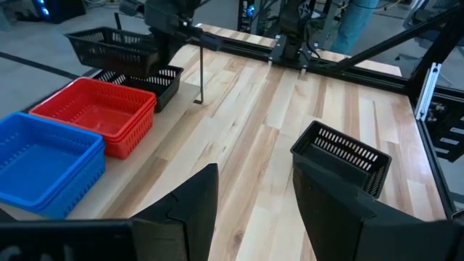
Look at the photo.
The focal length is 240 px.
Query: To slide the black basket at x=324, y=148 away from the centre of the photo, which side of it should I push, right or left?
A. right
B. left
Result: B
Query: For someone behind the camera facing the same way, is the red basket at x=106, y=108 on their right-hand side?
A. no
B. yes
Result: A
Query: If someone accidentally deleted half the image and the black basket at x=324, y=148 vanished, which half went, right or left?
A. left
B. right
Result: B
